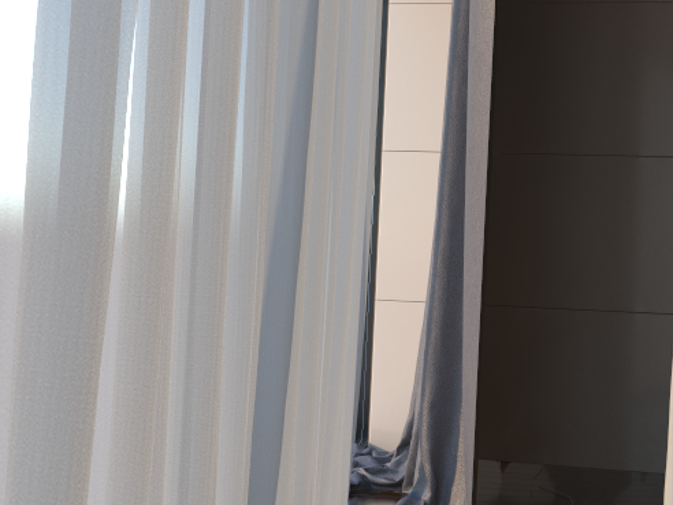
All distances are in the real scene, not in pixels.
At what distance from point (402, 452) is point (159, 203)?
4.02 metres

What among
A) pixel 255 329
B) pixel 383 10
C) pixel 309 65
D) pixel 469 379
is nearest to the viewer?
pixel 255 329

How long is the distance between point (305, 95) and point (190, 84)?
2.07 feet

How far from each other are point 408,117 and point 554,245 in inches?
36.2

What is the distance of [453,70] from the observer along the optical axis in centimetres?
386

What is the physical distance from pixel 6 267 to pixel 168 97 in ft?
1.02

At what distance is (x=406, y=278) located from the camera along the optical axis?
559 cm

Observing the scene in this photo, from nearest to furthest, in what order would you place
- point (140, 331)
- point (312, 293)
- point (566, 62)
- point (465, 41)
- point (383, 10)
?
point (140, 331)
point (312, 293)
point (465, 41)
point (566, 62)
point (383, 10)

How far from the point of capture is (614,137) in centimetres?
527

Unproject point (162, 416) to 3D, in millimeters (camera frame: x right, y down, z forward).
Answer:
(-169, 161, 1231)

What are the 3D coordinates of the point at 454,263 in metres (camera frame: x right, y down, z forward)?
(0.38, 0.04, 3.84)

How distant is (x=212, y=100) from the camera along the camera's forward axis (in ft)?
4.48

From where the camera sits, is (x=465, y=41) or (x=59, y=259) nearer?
(x=59, y=259)

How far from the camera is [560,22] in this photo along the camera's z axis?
17.6 feet

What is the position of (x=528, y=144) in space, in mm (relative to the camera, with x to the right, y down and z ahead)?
(872, -492, 5408)

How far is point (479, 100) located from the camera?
350cm

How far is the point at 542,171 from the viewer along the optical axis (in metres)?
5.39

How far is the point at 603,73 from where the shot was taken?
5.29 meters

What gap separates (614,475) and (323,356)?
2776 millimetres

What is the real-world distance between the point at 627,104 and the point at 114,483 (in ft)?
14.8

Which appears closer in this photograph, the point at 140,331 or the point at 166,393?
the point at 140,331

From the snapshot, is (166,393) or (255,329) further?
(255,329)

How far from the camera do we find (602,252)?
5.28 m
